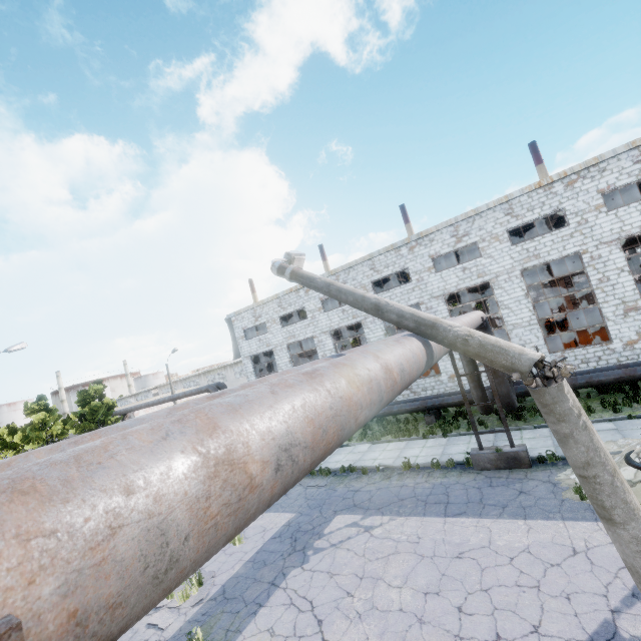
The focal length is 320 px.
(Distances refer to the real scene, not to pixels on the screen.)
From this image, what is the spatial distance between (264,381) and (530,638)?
6.55m

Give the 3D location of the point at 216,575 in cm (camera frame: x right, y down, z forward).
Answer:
(-306, 752, 945)

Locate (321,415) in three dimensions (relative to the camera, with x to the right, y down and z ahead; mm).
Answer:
(3, 530, 1796)

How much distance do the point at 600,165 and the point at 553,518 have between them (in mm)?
18094

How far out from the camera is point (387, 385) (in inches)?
106

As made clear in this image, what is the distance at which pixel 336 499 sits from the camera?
39.7ft

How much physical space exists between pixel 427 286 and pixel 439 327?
18553 mm

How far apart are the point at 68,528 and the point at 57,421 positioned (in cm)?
5527

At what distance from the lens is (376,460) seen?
14.8 m

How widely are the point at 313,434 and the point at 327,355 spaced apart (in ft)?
79.8

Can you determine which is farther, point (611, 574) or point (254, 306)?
point (254, 306)

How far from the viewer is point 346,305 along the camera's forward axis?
24797 mm

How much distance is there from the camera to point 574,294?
32125 millimetres

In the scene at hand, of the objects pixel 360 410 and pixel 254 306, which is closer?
pixel 360 410

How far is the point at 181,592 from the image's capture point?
870 cm

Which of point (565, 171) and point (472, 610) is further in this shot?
point (565, 171)

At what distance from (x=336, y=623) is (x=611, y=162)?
75.1 feet

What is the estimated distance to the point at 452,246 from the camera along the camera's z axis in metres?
20.7

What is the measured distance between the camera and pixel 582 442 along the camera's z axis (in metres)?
3.39

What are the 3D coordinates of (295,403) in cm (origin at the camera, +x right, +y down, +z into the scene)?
(-13, 44, 171)

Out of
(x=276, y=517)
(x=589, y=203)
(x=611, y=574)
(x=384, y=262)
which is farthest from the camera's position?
(x=384, y=262)

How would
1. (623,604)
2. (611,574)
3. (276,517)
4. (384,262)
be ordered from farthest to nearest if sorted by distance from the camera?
(384,262)
(276,517)
(611,574)
(623,604)

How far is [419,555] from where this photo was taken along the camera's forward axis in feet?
26.0
